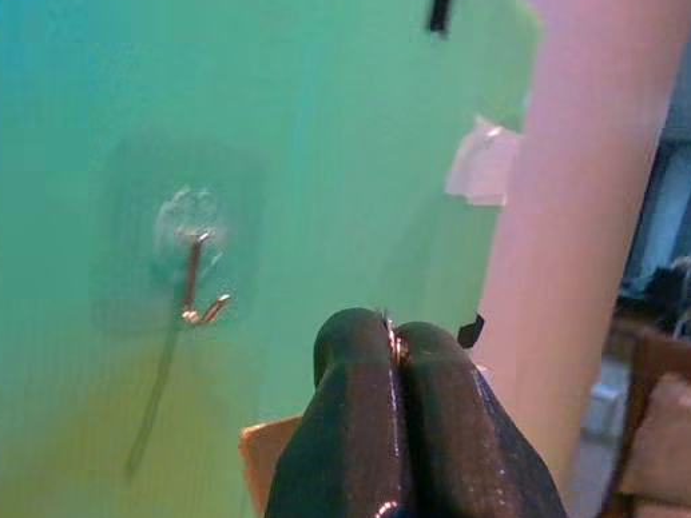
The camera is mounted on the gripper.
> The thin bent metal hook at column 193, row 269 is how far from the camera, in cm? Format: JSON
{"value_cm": 13.5}
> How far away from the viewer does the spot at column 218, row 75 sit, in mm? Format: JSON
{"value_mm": 125}
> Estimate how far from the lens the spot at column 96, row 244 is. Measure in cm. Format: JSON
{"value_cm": 11.4}
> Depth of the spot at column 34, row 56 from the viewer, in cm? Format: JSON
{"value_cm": 9.6}
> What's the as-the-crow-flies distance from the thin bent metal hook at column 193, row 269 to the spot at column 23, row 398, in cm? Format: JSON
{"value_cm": 4.6}
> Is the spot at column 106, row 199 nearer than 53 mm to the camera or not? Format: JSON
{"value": false}
